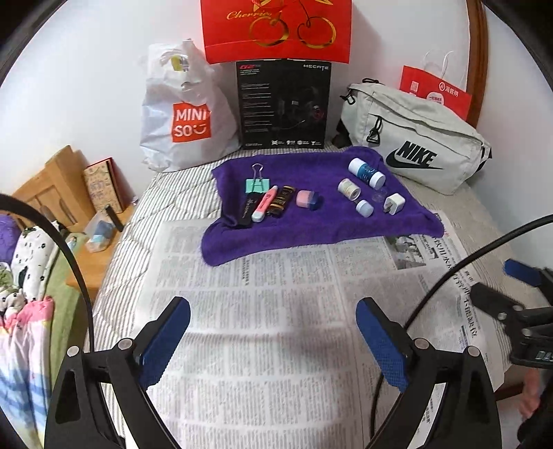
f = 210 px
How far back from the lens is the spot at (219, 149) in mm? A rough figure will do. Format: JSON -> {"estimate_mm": 451}
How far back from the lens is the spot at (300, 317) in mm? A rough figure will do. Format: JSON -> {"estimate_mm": 230}
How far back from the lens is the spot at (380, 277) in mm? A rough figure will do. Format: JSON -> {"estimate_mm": 262}
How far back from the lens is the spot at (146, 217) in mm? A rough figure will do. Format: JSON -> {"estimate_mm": 359}
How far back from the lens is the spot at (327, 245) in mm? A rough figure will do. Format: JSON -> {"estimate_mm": 303}
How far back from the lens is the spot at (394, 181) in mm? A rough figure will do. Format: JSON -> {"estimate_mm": 361}
